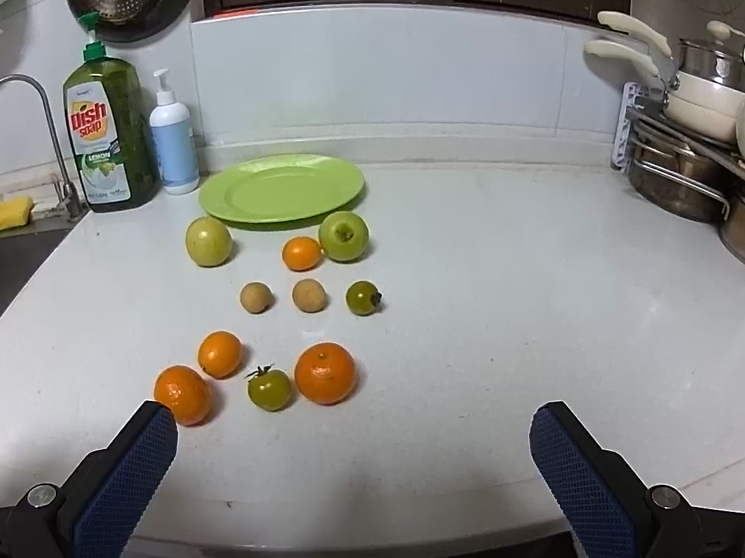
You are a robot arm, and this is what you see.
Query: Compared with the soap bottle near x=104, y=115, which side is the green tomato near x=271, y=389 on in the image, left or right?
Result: right
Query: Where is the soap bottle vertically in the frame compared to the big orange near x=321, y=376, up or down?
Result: up
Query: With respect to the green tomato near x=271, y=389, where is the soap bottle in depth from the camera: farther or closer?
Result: farther
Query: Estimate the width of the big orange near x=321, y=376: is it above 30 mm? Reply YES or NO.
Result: YES
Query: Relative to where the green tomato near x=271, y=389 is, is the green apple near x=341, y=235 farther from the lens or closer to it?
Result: farther
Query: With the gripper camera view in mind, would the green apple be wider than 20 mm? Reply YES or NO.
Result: YES
